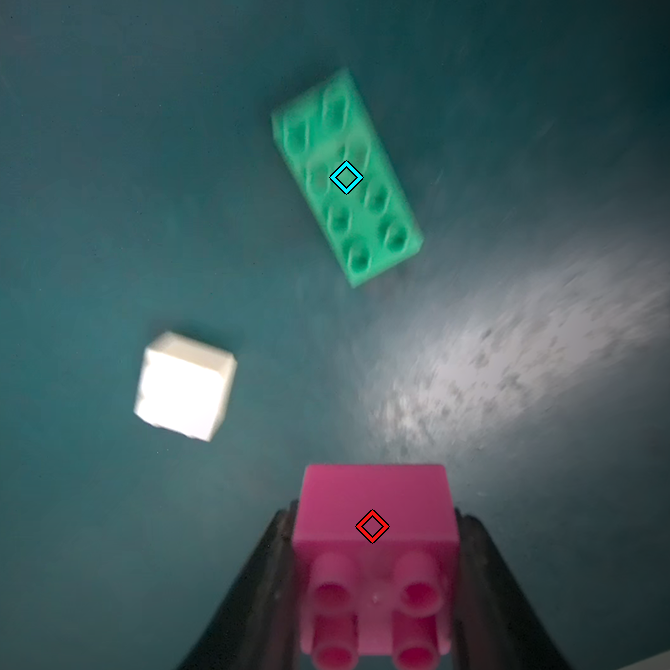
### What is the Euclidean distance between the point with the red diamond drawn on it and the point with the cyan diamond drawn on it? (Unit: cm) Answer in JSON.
{"answer_cm": 11.8}

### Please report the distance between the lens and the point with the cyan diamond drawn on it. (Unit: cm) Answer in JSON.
{"answer_cm": 16.2}

